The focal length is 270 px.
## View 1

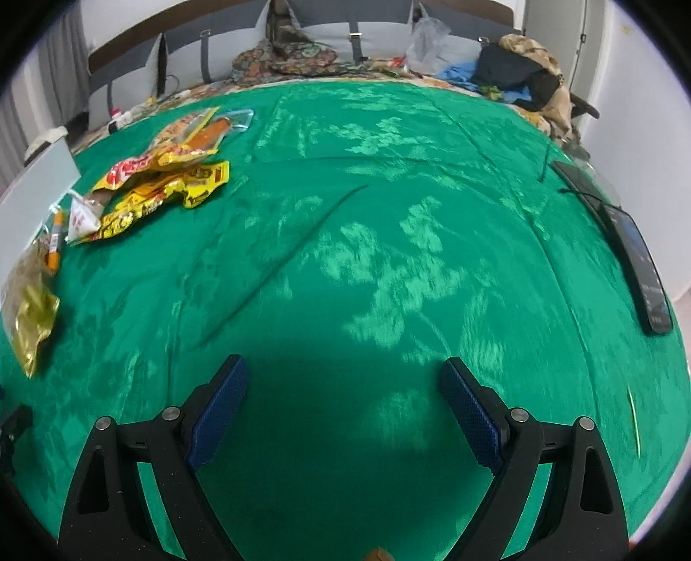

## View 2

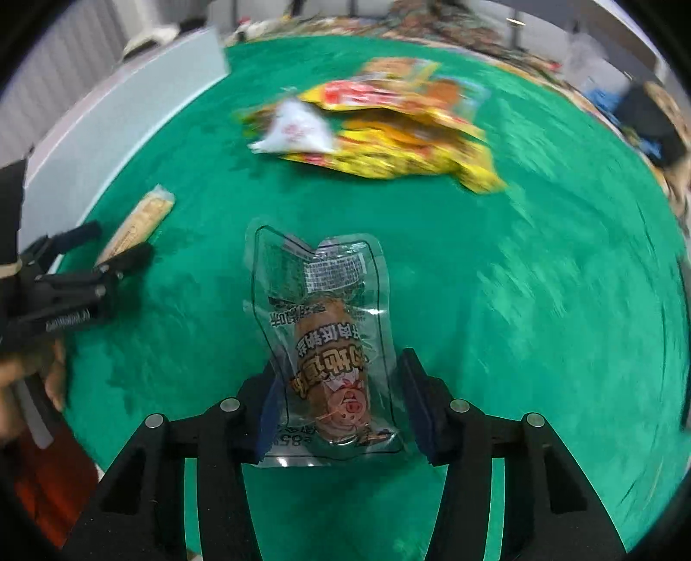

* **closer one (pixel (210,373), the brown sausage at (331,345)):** brown sausage at (331,345)
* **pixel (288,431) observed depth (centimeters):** 10
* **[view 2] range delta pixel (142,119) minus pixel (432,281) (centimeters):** 7
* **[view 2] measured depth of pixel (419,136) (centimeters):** 18
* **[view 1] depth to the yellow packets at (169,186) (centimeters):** 18
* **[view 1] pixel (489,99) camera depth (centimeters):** 69
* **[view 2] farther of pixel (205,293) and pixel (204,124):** pixel (204,124)
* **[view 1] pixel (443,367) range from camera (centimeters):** 11
